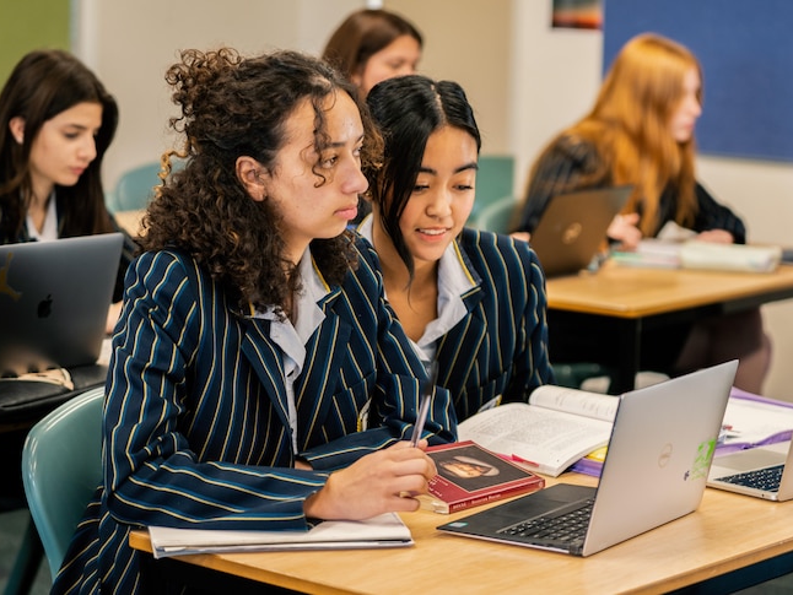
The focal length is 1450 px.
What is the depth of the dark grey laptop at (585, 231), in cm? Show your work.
Opposite edges: (598, 189), (546, 277)
Real size ≈ 27.8 cm
Size in pixels = √((598 − 546)² + (277 − 189)²) = 102 px
Depth = focal length × real size / size in pixels = 1450 × 27.8 / 102 = 395.2 cm
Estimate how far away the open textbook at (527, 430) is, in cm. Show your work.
Opposite edges: (465, 420), (606, 445)
Real size ≈ 22.8 cm
Size in pixels = √((606 − 465)² + (445 − 420)²) = 143 px
Depth = focal length × real size / size in pixels = 1450 × 22.8 / 143 = 231.2 cm
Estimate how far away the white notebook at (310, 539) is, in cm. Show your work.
Opposite edges: (151, 544), (408, 529)
Real size ≈ 31.0 cm
Size in pixels = √((408 − 151)² + (544 − 529)²) = 257 px
Depth = focal length × real size / size in pixels = 1450 × 31.0 / 257 = 174.9 cm
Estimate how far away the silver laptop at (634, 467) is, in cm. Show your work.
Opposite edges: (437, 527), (727, 404)
Real size ≈ 39.5 cm
Size in pixels = √((727 − 437)² + (527 − 404)²) = 315 px
Depth = focal length × real size / size in pixels = 1450 × 39.5 / 315 = 181.8 cm
